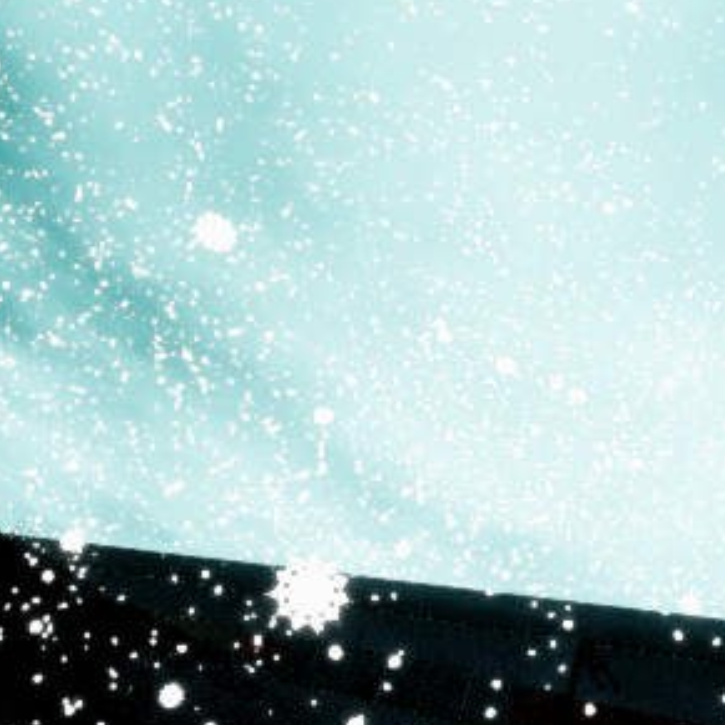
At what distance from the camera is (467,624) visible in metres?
22.2

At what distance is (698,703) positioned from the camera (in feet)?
55.8

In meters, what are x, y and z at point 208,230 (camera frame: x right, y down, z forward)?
(-0.56, -0.46, 3.19)

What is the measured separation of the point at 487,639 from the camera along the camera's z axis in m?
21.5

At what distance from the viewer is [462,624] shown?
22332 millimetres

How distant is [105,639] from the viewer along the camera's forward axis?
3207 cm

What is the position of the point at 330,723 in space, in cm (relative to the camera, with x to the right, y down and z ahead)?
(-82, 1094, 2293)

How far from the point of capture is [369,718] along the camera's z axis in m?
22.2

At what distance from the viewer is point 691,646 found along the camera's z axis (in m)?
17.7

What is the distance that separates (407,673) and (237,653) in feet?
23.5

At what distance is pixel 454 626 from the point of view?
22.4 m

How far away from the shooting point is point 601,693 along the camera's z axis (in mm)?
18536

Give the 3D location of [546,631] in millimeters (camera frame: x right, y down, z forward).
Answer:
(5020, 7430, 20291)
